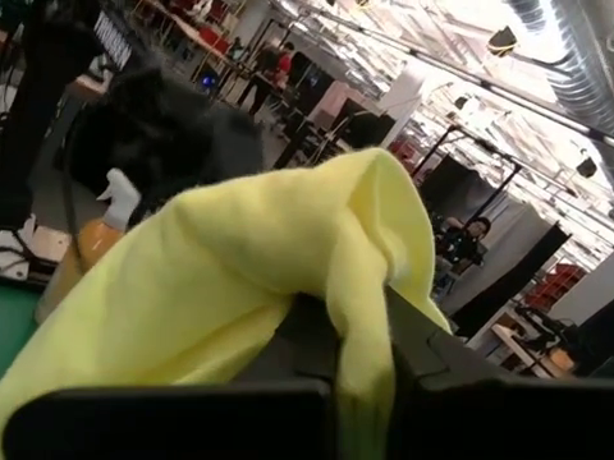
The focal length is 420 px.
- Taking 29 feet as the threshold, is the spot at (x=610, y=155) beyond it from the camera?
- No.
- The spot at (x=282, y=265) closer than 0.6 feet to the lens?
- Yes.
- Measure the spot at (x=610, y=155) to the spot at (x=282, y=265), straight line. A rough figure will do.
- About 16 feet.
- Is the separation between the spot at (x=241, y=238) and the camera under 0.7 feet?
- Yes.
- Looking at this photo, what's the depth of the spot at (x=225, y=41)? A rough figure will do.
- About 18 feet.
